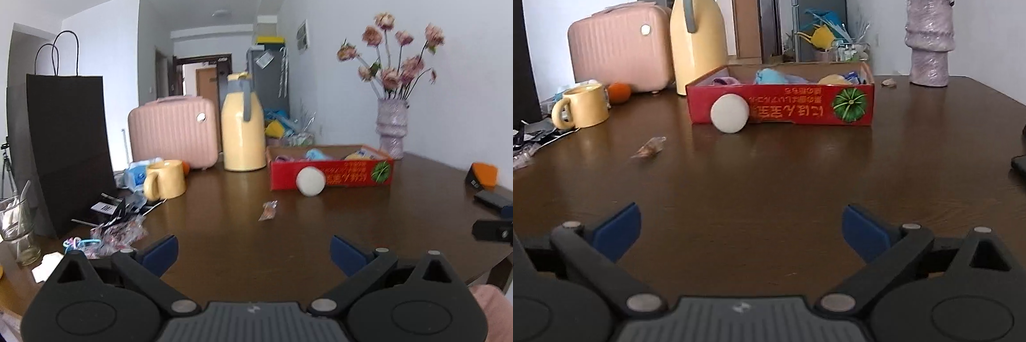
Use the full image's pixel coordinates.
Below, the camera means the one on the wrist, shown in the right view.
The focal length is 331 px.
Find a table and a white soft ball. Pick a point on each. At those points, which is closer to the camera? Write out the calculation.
Table: at (786, 177), depth ≈ 39.4 cm
White soft ball: at (730, 114), depth ≈ 53.5 cm
Compare the depths: 39.4 < 53.5
Answer: table
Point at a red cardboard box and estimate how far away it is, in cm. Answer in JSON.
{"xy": [782, 106], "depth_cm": 55.1}
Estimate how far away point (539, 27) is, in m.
3.095
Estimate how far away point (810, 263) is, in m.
0.253
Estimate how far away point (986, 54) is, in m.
0.735
